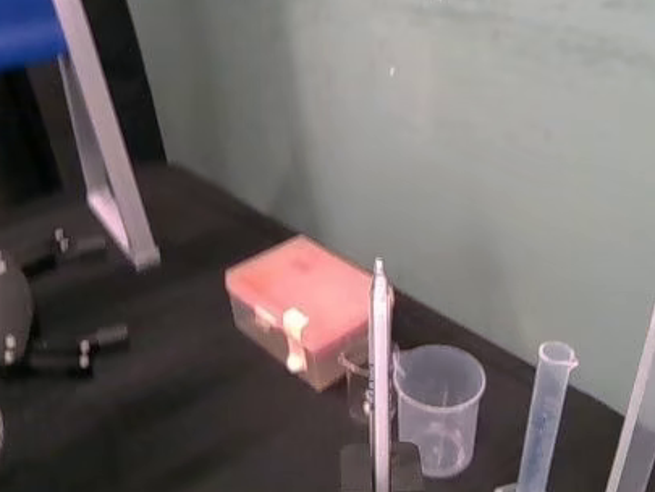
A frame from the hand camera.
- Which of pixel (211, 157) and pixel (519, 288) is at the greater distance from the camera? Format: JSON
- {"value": "pixel (211, 157)"}
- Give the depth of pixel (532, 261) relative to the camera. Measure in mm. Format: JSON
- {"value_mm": 794}
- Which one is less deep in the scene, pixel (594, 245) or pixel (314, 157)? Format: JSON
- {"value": "pixel (594, 245)"}
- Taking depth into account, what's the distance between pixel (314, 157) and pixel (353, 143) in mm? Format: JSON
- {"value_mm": 118}
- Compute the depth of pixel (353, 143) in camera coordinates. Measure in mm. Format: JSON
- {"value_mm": 984}
